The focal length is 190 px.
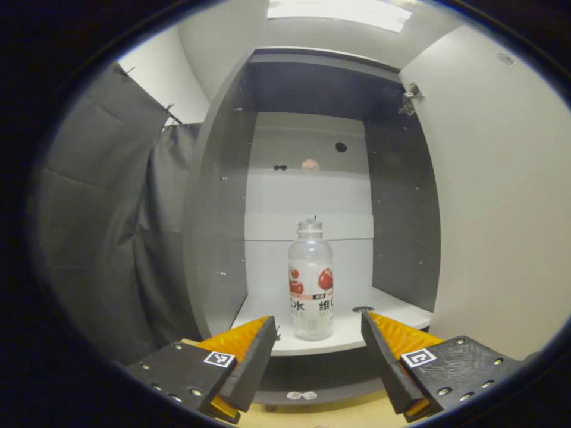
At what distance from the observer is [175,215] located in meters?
0.884

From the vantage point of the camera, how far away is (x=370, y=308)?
0.325 m

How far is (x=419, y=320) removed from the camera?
218 millimetres

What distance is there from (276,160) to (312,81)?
272 mm

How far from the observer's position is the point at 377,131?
0.454 meters

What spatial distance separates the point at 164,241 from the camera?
2.602 ft

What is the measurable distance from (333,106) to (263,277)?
60.1 cm

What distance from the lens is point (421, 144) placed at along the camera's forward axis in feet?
0.906

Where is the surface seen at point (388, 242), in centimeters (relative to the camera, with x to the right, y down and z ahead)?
(25.1, 8.1, 41.1)

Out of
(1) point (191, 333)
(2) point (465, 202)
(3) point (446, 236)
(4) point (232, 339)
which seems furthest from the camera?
(1) point (191, 333)

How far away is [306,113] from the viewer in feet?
1.816

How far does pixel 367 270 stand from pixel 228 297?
383 mm

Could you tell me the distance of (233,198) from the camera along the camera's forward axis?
1.218 feet

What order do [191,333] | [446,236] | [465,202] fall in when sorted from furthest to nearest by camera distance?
[191,333] > [446,236] > [465,202]

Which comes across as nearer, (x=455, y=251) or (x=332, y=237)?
(x=455, y=251)

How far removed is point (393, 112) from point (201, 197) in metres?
0.476

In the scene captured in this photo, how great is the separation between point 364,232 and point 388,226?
0.298 feet

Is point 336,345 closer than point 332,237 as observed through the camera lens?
Yes

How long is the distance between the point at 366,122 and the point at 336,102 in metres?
0.133

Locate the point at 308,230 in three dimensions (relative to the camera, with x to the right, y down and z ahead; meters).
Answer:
(0.032, 0.027, 0.261)

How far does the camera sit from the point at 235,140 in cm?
34.6

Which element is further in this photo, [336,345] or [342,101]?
[342,101]

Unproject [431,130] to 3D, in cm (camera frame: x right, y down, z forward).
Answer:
(25.3, -17.5, 23.3)
